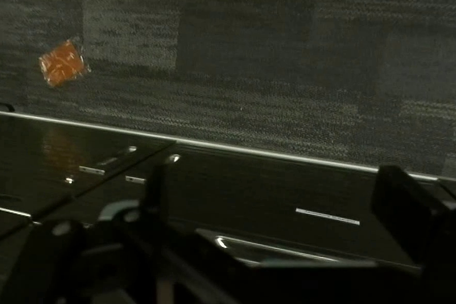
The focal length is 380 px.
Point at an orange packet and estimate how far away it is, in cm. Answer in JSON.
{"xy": [61, 63], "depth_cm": 124.8}
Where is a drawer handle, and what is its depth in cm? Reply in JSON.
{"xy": [273, 251], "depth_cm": 47.0}
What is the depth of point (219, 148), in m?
0.96
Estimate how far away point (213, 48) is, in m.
1.12
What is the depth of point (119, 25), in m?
1.17
